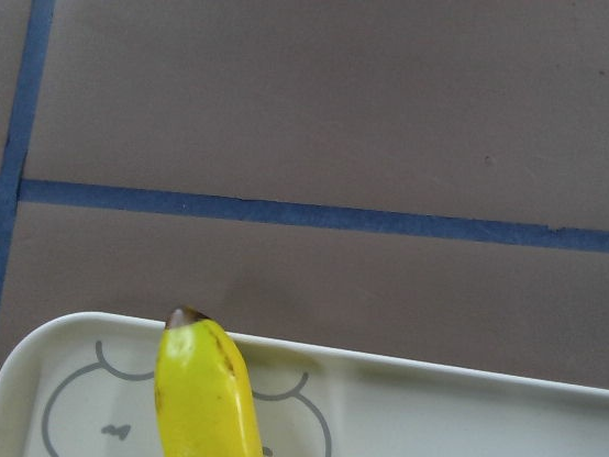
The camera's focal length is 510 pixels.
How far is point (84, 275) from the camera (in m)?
0.212
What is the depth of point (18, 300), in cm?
20.9
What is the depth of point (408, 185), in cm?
22.5
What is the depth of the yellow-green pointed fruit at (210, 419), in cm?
17.0
